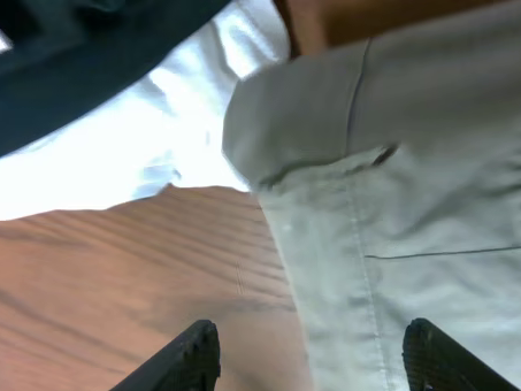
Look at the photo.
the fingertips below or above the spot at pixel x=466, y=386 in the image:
above
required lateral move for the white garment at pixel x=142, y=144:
left
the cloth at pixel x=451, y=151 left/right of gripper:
right
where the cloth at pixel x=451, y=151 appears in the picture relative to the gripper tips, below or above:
above
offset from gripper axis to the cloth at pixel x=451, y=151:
right by 5.7 cm, then up by 2.6 cm
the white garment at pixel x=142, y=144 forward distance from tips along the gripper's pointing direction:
6.9 cm
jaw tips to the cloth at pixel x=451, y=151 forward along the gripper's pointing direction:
7.5 cm
